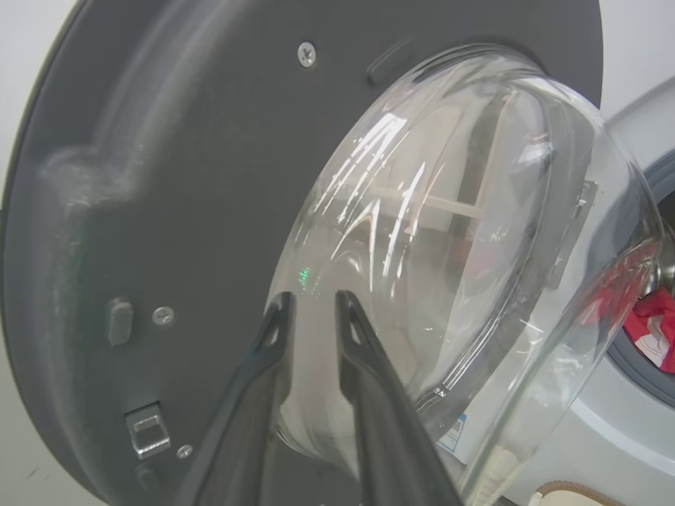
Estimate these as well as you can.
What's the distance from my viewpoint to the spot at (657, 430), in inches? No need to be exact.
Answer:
Around 16 inches.
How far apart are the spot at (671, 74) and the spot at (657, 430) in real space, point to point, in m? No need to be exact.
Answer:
Around 0.40 meters.
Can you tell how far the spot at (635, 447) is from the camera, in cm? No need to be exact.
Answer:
Around 42 centimeters.
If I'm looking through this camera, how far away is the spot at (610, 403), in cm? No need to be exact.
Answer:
Around 43 centimeters.
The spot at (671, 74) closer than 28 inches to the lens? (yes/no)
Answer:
Yes.
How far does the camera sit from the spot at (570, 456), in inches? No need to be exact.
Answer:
Around 19 inches.
